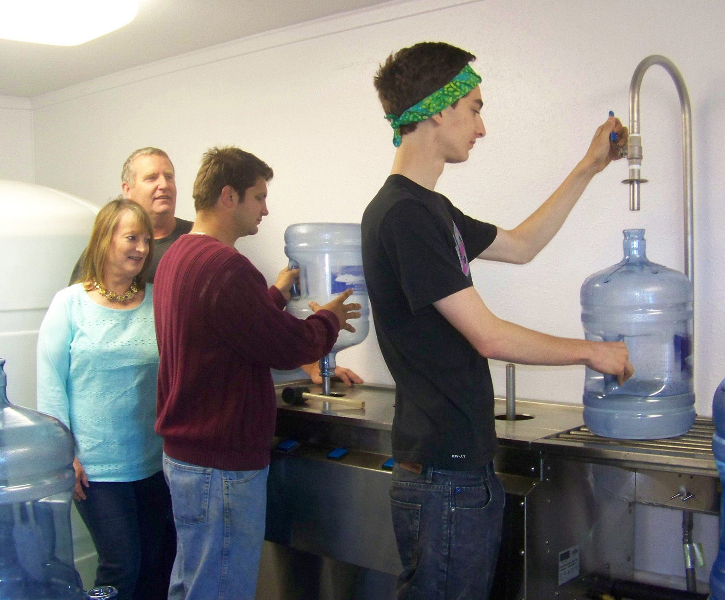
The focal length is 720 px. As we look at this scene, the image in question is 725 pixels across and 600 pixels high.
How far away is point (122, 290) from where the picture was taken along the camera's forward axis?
81.0 inches

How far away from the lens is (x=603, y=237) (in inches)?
78.9

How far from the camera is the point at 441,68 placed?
1344mm

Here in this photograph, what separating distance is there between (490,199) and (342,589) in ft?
4.20

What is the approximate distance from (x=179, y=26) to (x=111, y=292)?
119cm

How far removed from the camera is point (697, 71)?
183cm

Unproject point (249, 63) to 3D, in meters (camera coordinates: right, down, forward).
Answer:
(-0.45, -0.93, 2.83)

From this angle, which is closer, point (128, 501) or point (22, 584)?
point (22, 584)

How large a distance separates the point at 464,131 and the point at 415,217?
0.77 ft

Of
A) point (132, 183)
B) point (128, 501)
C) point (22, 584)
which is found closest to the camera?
point (22, 584)

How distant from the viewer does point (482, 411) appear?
134 centimetres

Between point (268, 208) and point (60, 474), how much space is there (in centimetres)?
146

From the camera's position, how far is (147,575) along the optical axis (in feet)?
7.08

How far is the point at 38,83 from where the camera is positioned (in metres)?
3.51

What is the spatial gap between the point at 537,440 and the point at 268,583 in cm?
116

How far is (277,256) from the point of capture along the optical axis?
2793 mm

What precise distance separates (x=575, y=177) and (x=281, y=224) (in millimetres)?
1335

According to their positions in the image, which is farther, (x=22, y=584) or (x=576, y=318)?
(x=576, y=318)

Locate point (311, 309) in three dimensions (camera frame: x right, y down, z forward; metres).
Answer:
(-0.15, 0.03, 2.11)

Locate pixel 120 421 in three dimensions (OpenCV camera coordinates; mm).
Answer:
(-666, 333, 1972)

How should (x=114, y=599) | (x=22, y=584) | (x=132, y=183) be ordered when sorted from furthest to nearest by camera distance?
1. (x=132, y=183)
2. (x=22, y=584)
3. (x=114, y=599)

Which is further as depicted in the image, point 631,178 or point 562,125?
point 562,125

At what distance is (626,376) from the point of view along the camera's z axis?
136 centimetres
